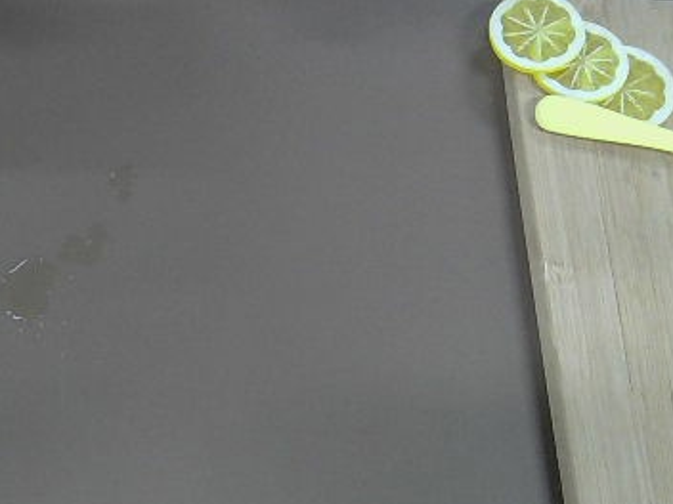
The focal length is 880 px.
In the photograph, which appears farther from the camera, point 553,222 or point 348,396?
point 553,222

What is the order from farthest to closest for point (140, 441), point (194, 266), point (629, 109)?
point (629, 109), point (194, 266), point (140, 441)

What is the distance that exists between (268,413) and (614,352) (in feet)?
0.643

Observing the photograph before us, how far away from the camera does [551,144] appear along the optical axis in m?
0.546

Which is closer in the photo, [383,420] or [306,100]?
[383,420]

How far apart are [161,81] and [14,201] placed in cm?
11.7

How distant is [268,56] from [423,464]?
0.878 feet

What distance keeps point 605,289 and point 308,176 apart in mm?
183

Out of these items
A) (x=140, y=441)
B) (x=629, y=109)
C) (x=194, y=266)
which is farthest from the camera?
(x=629, y=109)

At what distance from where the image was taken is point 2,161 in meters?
0.514

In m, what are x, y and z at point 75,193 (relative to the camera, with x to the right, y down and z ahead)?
(-0.153, -0.034, 0.513)

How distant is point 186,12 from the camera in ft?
1.858

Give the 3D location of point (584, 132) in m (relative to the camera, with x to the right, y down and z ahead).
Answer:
(0.145, -0.069, 0.543)

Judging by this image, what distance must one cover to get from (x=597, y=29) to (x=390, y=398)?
262 millimetres

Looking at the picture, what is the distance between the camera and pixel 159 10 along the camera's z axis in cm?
56.4

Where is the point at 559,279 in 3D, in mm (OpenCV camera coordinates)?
(126, 16, 516)

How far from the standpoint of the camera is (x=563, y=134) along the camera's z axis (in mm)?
548

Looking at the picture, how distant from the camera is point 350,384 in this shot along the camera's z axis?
49.5 cm

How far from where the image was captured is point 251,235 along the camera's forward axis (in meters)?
0.519

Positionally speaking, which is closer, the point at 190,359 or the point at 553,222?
the point at 190,359

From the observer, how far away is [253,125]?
1.787 feet

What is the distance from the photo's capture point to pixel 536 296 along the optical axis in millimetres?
520

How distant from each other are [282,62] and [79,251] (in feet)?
0.571
